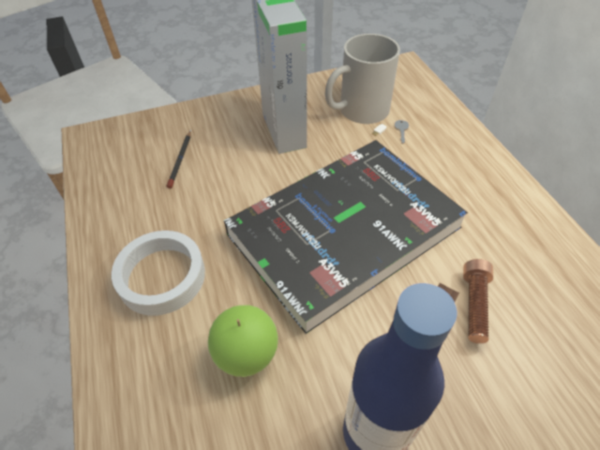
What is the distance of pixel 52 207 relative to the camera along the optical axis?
1.785 meters

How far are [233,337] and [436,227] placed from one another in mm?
264

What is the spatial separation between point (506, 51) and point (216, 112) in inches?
88.38

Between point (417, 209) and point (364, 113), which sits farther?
point (364, 113)

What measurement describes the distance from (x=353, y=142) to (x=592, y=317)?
0.362 m

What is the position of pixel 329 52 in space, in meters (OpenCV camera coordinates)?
(0.132, -0.774, 2.049)

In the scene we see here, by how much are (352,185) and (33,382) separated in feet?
4.161

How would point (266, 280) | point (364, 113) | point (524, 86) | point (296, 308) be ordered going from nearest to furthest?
point (296, 308) → point (266, 280) → point (364, 113) → point (524, 86)

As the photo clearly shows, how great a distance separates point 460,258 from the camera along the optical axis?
0.532 metres

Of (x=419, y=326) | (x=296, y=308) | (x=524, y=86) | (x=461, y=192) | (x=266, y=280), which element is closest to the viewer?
(x=419, y=326)

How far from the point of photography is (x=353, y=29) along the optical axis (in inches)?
102.21

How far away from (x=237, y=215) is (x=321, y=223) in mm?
99

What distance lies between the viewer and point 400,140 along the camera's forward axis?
0.661 meters

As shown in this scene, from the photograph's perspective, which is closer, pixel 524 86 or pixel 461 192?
pixel 461 192

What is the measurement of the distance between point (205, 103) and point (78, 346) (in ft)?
1.356

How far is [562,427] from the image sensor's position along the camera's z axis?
1.363ft

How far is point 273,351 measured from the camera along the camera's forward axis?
1.398 ft

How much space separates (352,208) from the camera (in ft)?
1.788

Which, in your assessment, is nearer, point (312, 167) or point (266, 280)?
point (266, 280)

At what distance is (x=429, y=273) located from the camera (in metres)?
0.520

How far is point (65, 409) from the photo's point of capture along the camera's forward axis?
4.277ft

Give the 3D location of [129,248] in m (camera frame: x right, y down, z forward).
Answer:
(-0.193, 0.027, 0.518)

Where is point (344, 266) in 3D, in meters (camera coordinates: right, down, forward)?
(0.048, 0.045, 0.493)
